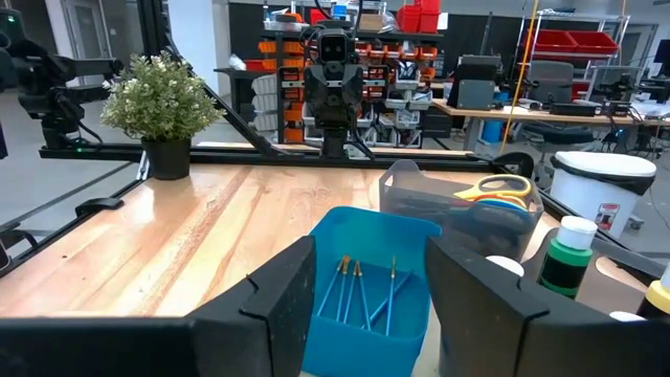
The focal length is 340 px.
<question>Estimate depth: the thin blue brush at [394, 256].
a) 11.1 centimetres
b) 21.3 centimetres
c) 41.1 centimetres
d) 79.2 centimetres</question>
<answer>c</answer>
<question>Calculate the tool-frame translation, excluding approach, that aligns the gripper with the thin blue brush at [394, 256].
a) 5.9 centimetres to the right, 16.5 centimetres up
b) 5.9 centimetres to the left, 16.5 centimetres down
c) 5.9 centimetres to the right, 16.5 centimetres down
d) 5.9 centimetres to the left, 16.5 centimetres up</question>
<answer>c</answer>
